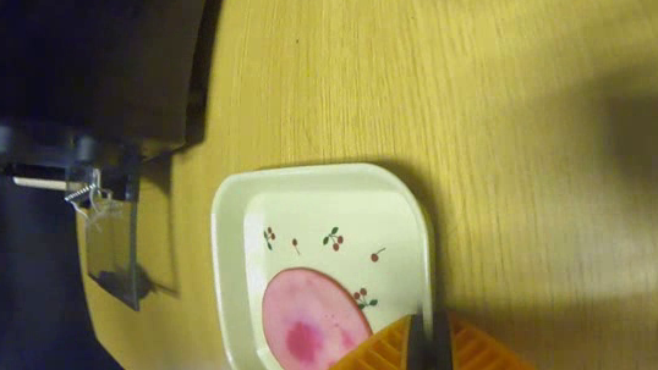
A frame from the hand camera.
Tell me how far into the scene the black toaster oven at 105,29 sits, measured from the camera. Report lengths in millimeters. 228 millimeters
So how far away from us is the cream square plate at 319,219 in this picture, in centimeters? 19.4 centimeters
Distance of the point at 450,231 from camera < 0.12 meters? no
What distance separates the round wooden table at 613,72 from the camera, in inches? 4.1 inches
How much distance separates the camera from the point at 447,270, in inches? 5.9 inches
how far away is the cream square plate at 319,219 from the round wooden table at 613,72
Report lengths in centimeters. 14.7 centimeters
